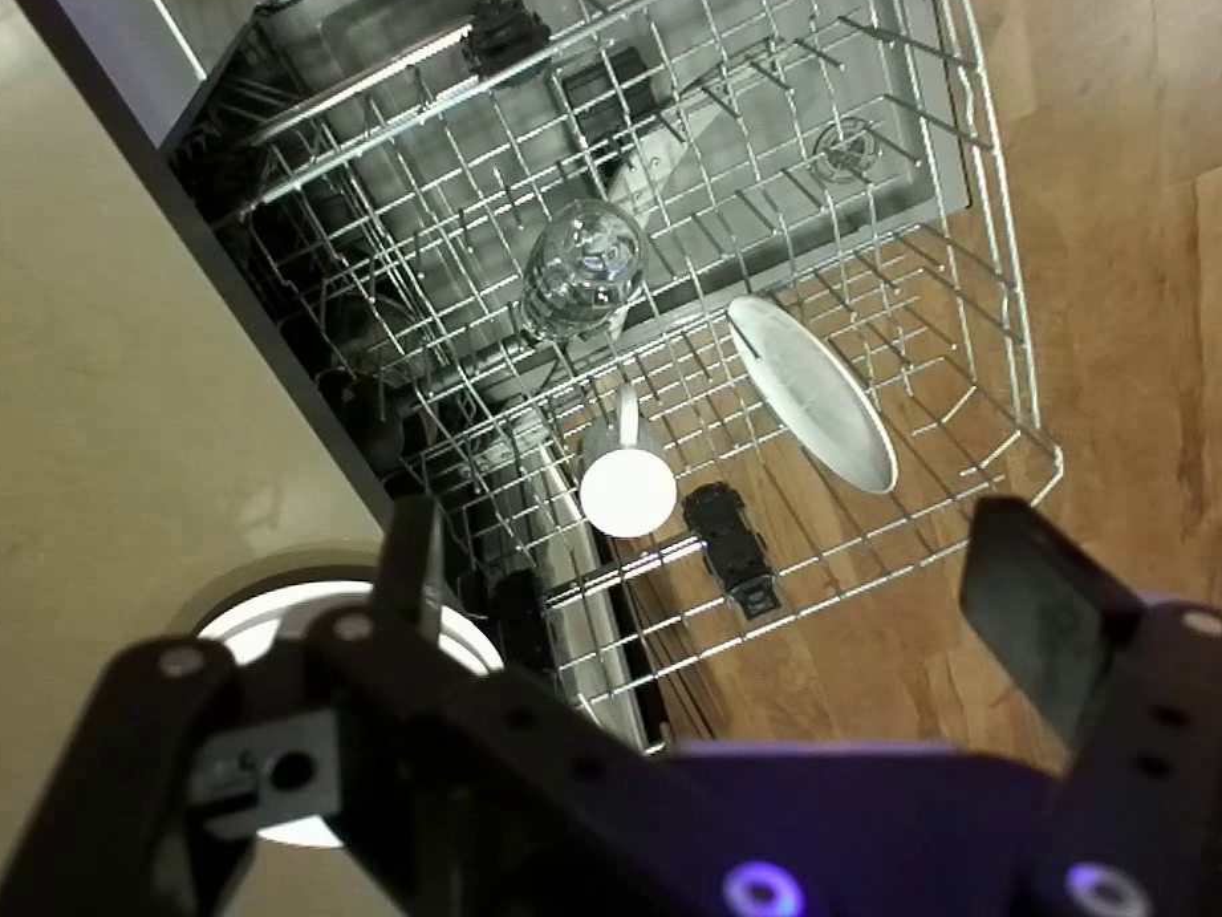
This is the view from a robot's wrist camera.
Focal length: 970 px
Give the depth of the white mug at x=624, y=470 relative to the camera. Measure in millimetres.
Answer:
Roughly 810mm.
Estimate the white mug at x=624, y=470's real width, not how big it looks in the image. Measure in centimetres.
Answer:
Probably around 7cm.
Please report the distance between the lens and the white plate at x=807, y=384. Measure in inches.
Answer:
The camera is 32in from the white plate at x=807, y=384.
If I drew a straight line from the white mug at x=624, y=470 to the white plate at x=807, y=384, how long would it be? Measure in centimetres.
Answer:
Roughly 17cm in a straight line.
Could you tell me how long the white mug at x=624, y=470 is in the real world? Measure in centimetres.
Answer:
around 11cm
